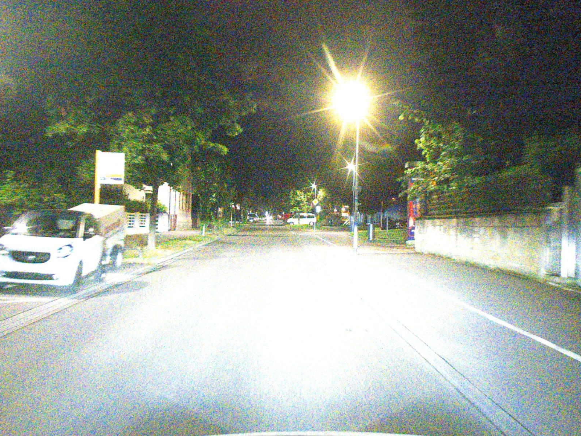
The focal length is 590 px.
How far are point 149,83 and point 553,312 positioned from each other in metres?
15.7

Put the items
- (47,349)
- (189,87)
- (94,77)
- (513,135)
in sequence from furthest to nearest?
1. (189,87)
2. (94,77)
3. (513,135)
4. (47,349)

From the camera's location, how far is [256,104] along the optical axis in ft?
75.7

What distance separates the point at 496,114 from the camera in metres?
18.0

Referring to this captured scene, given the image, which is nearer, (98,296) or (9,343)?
(9,343)

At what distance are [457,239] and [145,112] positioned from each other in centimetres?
1179

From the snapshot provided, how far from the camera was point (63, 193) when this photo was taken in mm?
25554

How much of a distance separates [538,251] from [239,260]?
35.1ft

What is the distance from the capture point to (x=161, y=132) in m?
20.8

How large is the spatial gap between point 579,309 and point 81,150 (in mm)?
20780

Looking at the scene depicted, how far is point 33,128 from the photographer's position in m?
26.6

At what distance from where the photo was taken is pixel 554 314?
9038 mm

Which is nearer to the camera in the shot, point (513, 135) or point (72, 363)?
point (72, 363)

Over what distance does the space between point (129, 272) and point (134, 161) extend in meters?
4.35

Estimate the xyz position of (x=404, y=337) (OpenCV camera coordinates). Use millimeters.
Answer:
(1495, 1492, 7710)

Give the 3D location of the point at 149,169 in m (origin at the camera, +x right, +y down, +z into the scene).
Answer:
(-5.30, -1.72, 22.04)

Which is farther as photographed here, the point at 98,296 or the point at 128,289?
the point at 128,289

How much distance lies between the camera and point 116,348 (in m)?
6.88

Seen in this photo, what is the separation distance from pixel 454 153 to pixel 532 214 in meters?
6.55

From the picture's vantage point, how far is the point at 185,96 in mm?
20794

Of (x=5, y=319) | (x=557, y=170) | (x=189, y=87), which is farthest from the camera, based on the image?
(x=189, y=87)

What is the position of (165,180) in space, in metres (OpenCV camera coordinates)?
(-4.82, -1.37, 22.54)

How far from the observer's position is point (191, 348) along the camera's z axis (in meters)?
6.95
